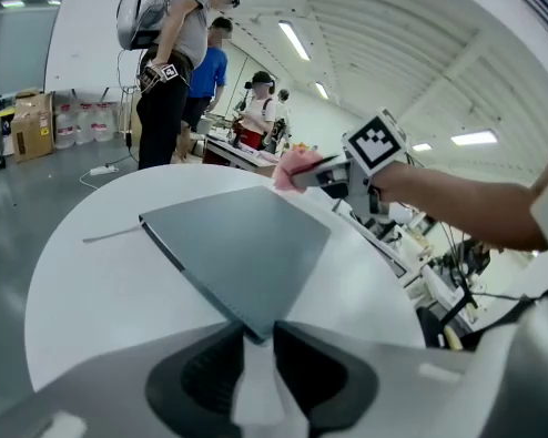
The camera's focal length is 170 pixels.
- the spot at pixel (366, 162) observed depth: 20.9 cm
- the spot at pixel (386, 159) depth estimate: 19.4 cm
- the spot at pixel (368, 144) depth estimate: 19.8 cm
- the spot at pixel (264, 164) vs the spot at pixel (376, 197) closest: The spot at pixel (376, 197)
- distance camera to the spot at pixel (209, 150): 146.2 cm
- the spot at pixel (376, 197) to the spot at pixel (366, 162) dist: 6.3 cm
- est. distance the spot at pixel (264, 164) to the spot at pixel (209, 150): 56.4 cm
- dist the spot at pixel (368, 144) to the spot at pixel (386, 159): 2.9 cm
